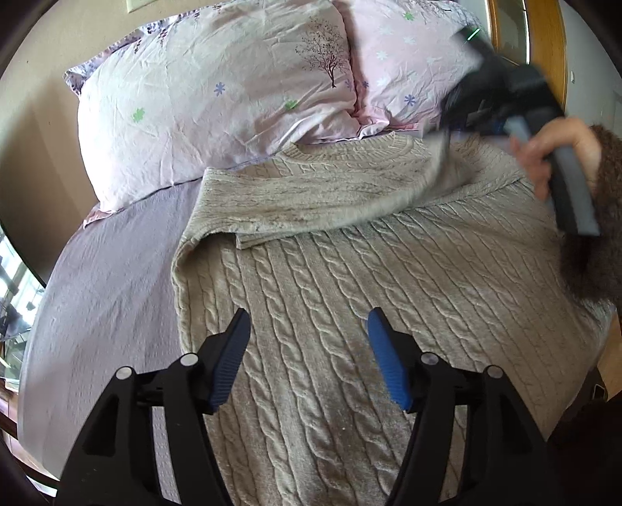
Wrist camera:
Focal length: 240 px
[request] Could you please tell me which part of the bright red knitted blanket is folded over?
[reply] The knitted blanket is actually beige-grey rather than bright red, and its edge nearest the pillows is folded over.
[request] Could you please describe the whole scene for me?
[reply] A bed is covered with a lilac sheet and a beige-grey cable-knit blanket, with two pale patterned pillows at its head. Two black gripper arms with blue inner tips reach in from the bottom of the view. On the right, a person's hand, with a fuzzy brown sleeve, holds a dark grey and black device over the bed.
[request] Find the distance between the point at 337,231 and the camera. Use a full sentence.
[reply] The point at 337,231 has a depth from the camera of 21.2 cm.
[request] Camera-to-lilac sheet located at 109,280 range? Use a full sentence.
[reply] The camera sees the lilac sheet located at 109,280 at a depth of 21.4 cm.
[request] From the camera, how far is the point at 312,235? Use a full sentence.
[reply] From where the picture was taken, the point at 312,235 is about 21.3 cm away.
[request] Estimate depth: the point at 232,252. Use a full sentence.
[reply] The point at 232,252 sits 20.8 cm from the camera.
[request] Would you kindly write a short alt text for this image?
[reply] Black robotic gripper arms face a bed with a cable-knit blanket and patterned pillows, while a person's hand holds a dark device at the right.
